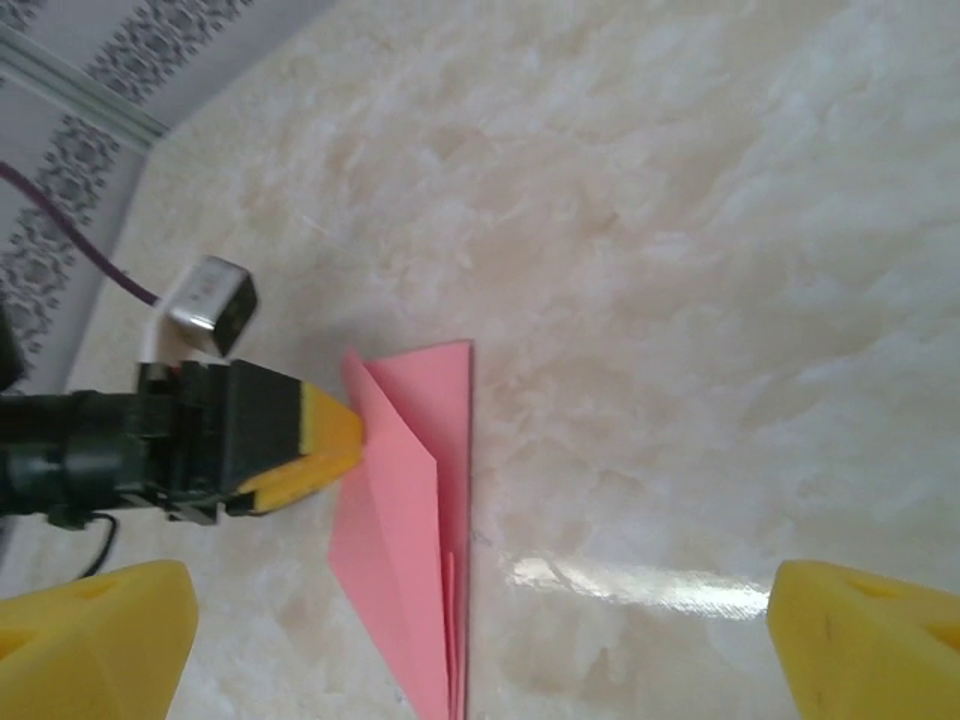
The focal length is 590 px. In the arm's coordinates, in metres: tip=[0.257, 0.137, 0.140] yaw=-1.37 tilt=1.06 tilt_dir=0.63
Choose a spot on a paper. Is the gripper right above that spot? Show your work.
Paper: pixel (401, 524)
Going straight down, the gripper lands at: (724, 623)
Offset right in the image ≈ -0.144 m
Offset up in the image ≈ 0.049 m
Image right, in the arm's axes = (cos(yaw), sin(yaw)) = (cos(-1.37), sin(-1.37)) = (0.199, -0.980)
Image up, in the arm's axes = (-sin(yaw), cos(yaw)) = (0.980, 0.199)
Move = offset right × image right + offset up × image up = -0.144 × (0.199, -0.980) + 0.049 × (0.980, 0.199) = (0.019, 0.151) m
Goal = tip + move = (0.257, 0.137) + (0.019, 0.151) = (0.276, 0.288) m
Length of the move = √(0.019² + 0.151²) = 0.152 m
Lined up (within 0.02 m)? 0.152 ≥ 0.02, so no
